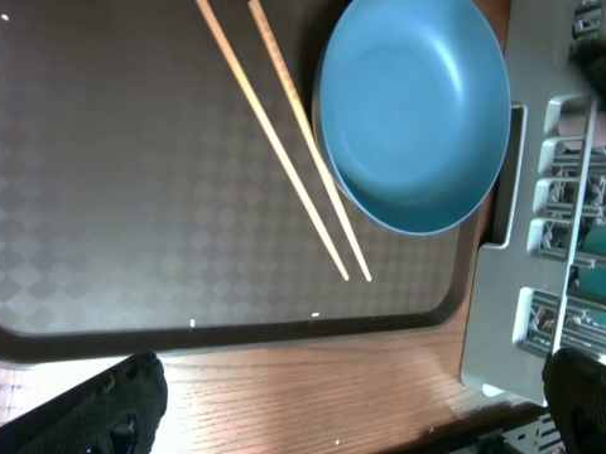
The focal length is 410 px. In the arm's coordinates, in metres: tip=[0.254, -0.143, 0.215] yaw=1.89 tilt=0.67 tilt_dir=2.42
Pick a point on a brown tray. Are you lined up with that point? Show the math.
Brown tray: at (130, 231)
Where the gripper would land if lowered vertically: (165, 239)
Offset right in the picture ≈ -0.021 m
Offset up in the picture ≈ 0.007 m
Picture right, in the arm's axes = (cos(yaw), sin(yaw)) = (cos(1.89), sin(1.89)) = (-0.314, 0.949)
Picture up, in the arm's axes = (-sin(yaw), cos(yaw)) = (-0.949, -0.314)
Move = offset right × picture right + offset up × picture up = -0.021 × (-0.314, 0.949) + 0.007 × (-0.949, -0.314) = (0.000, -0.022) m
Target = tip + move = (0.254, -0.143) + (0.000, -0.022) = (0.254, -0.165) m
Length of the move = √(0.000² + (-0.022)²) = 0.022 m
Lined up (within 0.02 m)? 0.022 ≥ 0.02, so no
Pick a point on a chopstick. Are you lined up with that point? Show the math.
Chopstick: at (237, 68)
Where the gripper would land if lowered vertically: (165, 239)
Offset right in the picture ≈ 0.053 m
Offset up in the picture ≈ 0.117 m
Picture right, in the arm's axes = (cos(yaw), sin(yaw)) = (cos(1.89), sin(1.89)) = (-0.314, 0.949)
Picture up, in the arm's axes = (-sin(yaw), cos(yaw)) = (-0.949, -0.314)
Move = offset right × picture right + offset up × picture up = 0.053 × (-0.314, 0.949) + 0.117 × (-0.949, -0.314) = (-0.128, 0.014) m
Target = tip + move = (0.254, -0.143) + (-0.128, 0.014) = (0.126, -0.129) m
Length of the move = √((-0.128)² + 0.014²) = 0.129 m
Lined up (within 0.02 m)? 0.129 ≥ 0.02, so no
